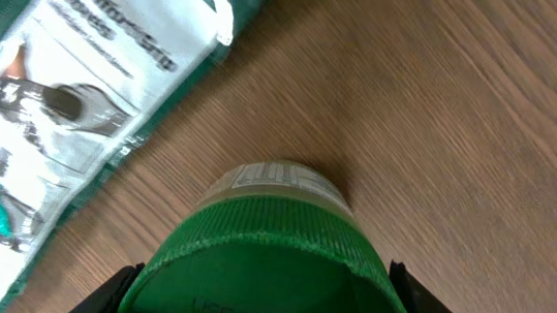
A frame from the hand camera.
Point (521, 105) is at a depth of 0.140 m.
The distance separating point (22, 81) and point (132, 39) is roughly 0.048 m.
The depth of point (438, 180) is 0.145 m.
In camera coordinates, point (22, 81) has a depth of 0.126 m.
